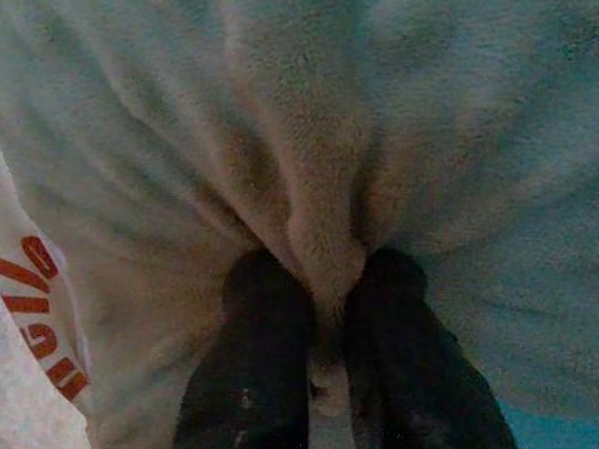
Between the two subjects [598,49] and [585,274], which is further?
[585,274]

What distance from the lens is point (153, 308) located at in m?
0.110

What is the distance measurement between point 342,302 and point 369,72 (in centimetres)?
3.7

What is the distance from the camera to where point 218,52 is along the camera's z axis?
0.065 meters

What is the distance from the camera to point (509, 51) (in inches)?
2.49

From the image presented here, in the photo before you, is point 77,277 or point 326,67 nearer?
point 326,67

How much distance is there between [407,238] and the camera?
0.085m

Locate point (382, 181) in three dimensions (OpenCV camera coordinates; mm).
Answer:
(12, -6, 73)

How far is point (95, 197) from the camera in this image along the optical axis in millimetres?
98

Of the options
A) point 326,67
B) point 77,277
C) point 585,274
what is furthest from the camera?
point 77,277

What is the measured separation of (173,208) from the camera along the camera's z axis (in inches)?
3.61

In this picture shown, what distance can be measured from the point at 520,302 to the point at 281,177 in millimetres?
54

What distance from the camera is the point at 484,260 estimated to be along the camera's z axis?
0.090 m

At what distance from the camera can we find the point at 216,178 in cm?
7.9

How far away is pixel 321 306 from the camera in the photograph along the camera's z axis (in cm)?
8.3

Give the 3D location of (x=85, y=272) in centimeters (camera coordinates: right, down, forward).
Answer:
(-4.8, 1.1, 11.1)

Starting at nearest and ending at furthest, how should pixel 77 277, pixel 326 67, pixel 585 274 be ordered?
1. pixel 326 67
2. pixel 585 274
3. pixel 77 277

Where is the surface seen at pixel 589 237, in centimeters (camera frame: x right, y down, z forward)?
(4.7, 0.2, 8.2)

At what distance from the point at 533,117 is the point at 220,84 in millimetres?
43

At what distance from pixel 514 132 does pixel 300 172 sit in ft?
0.099

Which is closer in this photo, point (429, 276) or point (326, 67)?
point (326, 67)

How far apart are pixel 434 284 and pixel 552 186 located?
2.9cm

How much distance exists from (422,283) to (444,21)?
0.039 m
